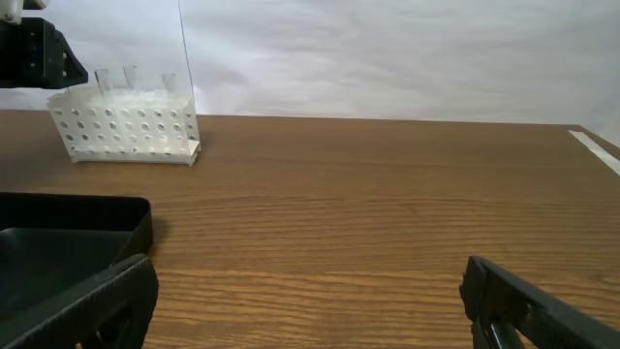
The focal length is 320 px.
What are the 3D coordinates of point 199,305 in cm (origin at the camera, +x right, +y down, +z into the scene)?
(-9.7, 11.2, 27.4)

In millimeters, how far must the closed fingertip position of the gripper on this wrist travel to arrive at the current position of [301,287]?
210

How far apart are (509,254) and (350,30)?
1.376 ft

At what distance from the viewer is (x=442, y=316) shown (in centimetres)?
27.4

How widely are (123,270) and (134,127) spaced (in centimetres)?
40.6

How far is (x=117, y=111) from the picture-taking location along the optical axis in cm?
41.8

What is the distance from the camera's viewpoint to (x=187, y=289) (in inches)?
11.34

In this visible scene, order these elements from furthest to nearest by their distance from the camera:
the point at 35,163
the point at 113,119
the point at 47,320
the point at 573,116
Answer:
the point at 573,116 > the point at 35,163 > the point at 113,119 > the point at 47,320

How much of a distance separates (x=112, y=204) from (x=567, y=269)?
18.71 inches

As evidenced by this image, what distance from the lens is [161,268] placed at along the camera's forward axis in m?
0.31

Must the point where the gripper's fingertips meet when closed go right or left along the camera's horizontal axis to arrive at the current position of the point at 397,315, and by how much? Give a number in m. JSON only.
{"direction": "right", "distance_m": 0.075}

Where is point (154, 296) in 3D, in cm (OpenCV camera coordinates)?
(-5.0, 3.8, 10.0)

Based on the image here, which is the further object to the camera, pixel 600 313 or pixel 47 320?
pixel 600 313

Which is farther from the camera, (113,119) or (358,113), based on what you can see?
(358,113)

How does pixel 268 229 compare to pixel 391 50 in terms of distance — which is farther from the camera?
pixel 391 50

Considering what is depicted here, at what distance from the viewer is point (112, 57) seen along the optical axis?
1.839ft

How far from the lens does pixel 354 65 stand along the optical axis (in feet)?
1.89

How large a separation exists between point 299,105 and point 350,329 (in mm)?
447

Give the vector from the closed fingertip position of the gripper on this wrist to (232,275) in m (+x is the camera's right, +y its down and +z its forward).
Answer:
(-0.075, 0.065, 0.206)

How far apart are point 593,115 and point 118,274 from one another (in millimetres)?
849

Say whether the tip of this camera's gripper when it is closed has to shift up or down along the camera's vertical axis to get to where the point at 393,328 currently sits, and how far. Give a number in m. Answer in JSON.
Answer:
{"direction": "down", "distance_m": 0.097}

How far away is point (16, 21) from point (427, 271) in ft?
1.59

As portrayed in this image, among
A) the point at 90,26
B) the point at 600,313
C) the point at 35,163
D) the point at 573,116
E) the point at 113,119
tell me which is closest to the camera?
the point at 600,313

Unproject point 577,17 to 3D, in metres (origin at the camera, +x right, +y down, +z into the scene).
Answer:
(0.453, -0.271, 0.532)

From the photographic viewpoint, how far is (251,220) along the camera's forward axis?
1.212 ft

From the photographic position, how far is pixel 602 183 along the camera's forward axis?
0.46 meters

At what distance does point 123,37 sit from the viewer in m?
0.54
